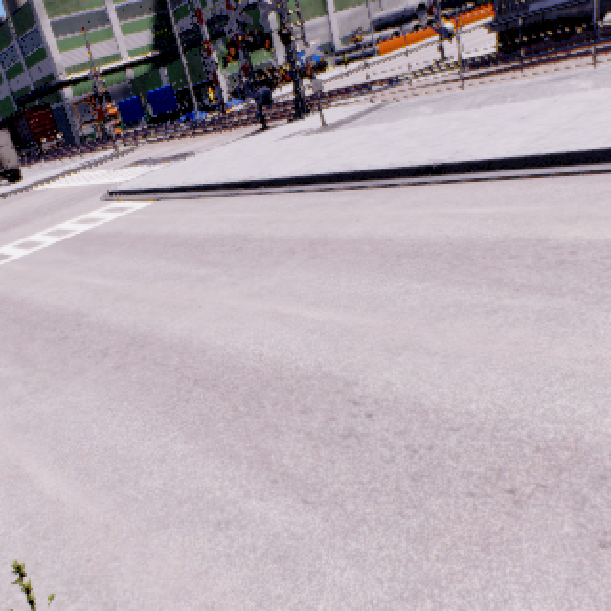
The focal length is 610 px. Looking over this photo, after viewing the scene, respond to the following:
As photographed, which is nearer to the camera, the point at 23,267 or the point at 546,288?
the point at 546,288

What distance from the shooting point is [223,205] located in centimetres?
1544

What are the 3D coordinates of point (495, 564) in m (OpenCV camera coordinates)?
(1.06, 1.50, 3.71)

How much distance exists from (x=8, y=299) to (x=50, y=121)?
59.5 metres

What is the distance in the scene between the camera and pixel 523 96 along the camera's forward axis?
1882 cm

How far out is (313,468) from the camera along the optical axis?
15.9ft

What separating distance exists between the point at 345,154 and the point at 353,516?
42.9 ft

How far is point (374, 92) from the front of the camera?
29.1 m

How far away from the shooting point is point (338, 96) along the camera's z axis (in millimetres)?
33400

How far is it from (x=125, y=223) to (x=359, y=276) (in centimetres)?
1007

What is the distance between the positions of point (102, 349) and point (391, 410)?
4.47 meters

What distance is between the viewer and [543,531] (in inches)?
154

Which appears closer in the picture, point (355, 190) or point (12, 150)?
point (355, 190)

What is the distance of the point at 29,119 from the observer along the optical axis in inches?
2443

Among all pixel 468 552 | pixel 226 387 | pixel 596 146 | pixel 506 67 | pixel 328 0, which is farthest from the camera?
pixel 328 0

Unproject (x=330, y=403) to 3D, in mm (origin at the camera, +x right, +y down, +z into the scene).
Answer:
(188, 898, 5697)

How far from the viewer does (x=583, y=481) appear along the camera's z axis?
4250mm

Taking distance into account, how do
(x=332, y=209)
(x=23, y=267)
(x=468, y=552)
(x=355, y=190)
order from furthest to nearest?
(x=23, y=267)
(x=355, y=190)
(x=332, y=209)
(x=468, y=552)

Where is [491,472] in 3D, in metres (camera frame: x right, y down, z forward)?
(1.23, 1.16, 4.47)

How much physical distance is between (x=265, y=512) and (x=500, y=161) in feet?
29.8

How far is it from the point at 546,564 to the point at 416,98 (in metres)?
22.6

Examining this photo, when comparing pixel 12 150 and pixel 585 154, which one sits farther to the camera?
pixel 12 150

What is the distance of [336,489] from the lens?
14.9 feet
